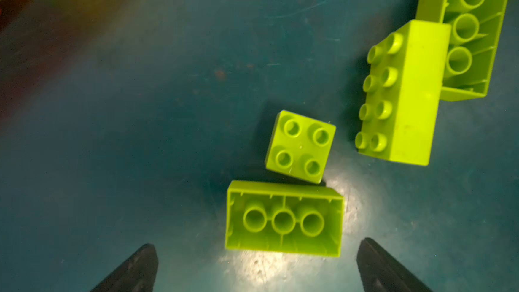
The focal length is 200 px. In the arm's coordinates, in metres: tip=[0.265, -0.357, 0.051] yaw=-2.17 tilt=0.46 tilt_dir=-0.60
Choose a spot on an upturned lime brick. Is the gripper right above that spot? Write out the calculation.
Upturned lime brick: pixel (284, 220)
Where the gripper would land: (255, 223)
Offset right in the image ≈ 0.016 m
Offset up in the image ≈ -0.001 m
Image right, in the arm's axes = (cos(yaw), sin(yaw)) = (cos(-2.17), sin(-2.17)) = (-0.564, -0.826)
Image up, in the arm's axes = (-sin(yaw), cos(yaw)) = (0.826, -0.564)
Move = offset right * image right + offset up * image up = 0.016 * (-0.564, -0.826) + (-0.001) * (0.826, -0.564) = (-0.010, -0.013) m
Goal = tip + move = (0.265, -0.357) + (-0.010, -0.013) = (0.255, -0.370) m
Length of the move = sqrt((-0.010)^2 + (-0.013)^2) = 0.016 m
Lined up (within 0.02 m)? 0.016 < 0.02, so yes
